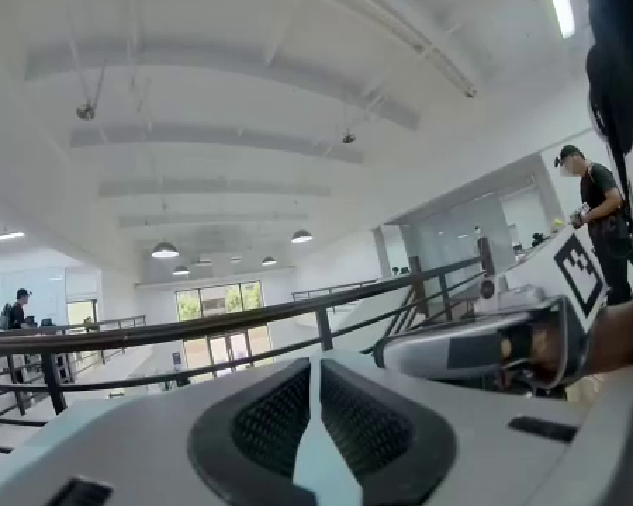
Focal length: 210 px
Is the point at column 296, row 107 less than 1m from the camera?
no
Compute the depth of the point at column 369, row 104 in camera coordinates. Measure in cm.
279
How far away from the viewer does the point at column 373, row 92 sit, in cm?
271
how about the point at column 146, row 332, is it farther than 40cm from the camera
yes
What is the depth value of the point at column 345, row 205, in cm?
571
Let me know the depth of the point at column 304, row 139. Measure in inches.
150
